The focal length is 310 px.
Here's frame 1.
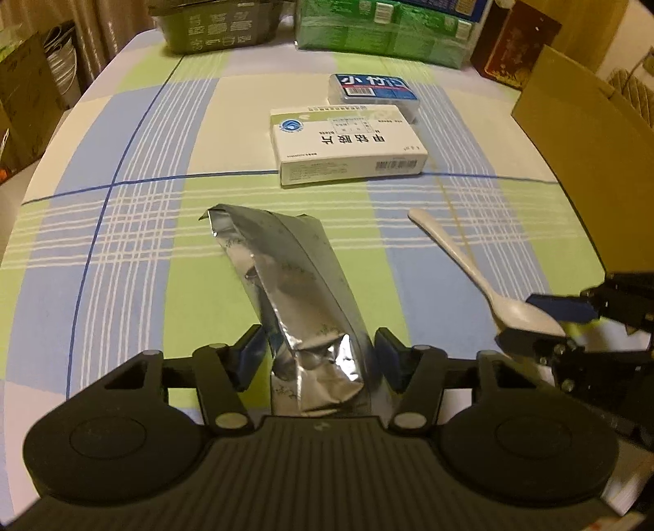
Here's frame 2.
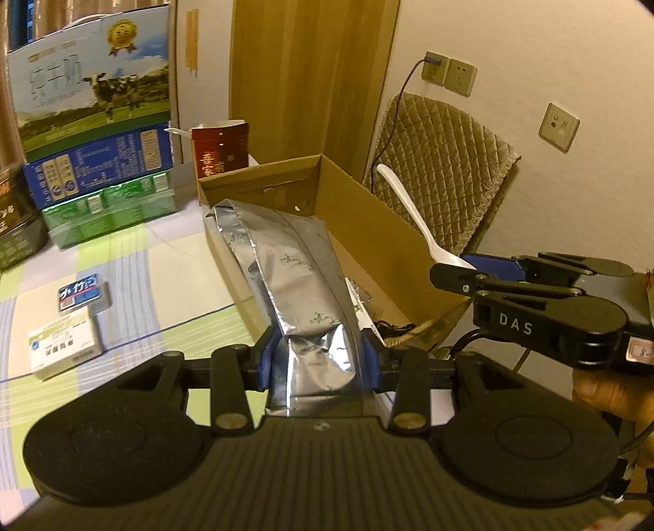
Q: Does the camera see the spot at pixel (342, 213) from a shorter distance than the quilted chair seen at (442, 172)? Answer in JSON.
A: {"result": true}
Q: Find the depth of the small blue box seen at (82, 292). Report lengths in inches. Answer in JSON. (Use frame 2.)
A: {"result_in": 13.5}
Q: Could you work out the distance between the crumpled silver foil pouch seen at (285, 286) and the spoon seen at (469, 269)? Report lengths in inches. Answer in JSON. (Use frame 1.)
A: {"result_in": 5.8}
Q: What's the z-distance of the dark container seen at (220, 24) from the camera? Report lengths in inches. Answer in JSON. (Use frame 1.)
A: {"result_in": 11.8}
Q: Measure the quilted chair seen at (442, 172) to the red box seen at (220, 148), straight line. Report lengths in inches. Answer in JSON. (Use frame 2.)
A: {"result_in": 21.4}
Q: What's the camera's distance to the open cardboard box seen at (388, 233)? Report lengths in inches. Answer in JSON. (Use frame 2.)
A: {"result_in": 16.0}
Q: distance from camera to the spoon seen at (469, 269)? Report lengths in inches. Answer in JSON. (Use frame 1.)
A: {"result_in": 8.0}
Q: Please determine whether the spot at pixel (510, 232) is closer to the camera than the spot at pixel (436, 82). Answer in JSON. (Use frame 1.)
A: {"result": true}
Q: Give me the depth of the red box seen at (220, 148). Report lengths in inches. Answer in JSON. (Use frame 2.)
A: {"result_in": 18.7}
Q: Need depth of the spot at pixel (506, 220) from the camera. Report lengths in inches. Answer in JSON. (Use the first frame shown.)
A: {"result_in": 9.2}
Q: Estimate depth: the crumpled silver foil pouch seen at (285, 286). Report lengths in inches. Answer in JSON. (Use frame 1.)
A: {"result_in": 4.6}
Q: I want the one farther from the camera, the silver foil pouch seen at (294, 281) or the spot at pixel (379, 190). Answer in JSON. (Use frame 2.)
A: {"result": "spot at pixel (379, 190)"}
